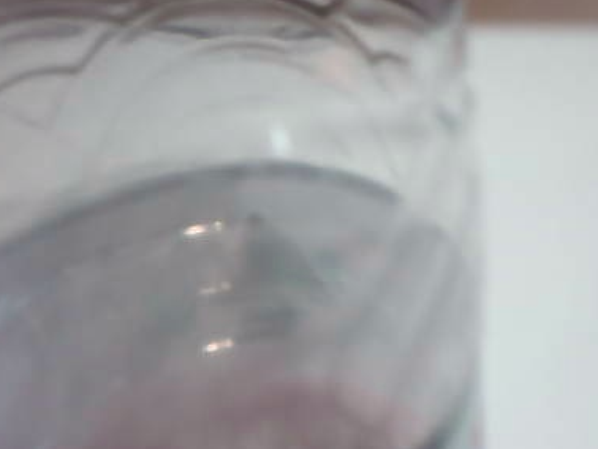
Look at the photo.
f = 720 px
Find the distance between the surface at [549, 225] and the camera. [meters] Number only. 0.293
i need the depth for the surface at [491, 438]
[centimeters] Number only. 20.8
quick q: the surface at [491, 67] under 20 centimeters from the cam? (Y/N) N
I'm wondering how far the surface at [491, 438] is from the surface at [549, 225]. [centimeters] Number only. 11.6
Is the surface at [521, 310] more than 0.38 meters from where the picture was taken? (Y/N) N
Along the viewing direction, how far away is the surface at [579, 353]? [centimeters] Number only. 23.0
